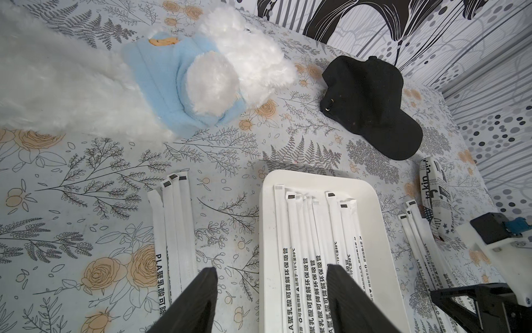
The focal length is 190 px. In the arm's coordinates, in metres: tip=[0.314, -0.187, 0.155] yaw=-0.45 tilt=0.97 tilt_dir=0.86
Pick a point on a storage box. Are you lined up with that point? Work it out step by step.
Storage box: pixel (266, 219)
Where the gripper would land if lowered vertically: (225, 269)
Offset right in the image ≈ 0.048 m
Offset up in the image ≈ 0.055 m
Image right, in the arm's axes = (cos(yaw), sin(yaw)) = (cos(-0.45), sin(-0.45)) = (0.900, -0.435)
Image up, in the arm's axes = (-sin(yaw), cos(yaw)) = (0.435, 0.900)
Move = offset right × image right + offset up × image up = 0.048 × (0.900, -0.435) + 0.055 × (0.435, 0.900) = (0.067, 0.029) m
Target = tip + move = (0.314, -0.187) + (0.067, 0.029) = (0.381, -0.158) m
Length of the move = √(0.067² + 0.029²) = 0.073 m
Lined up (within 0.02 m)? 0.073 ≥ 0.02, so no
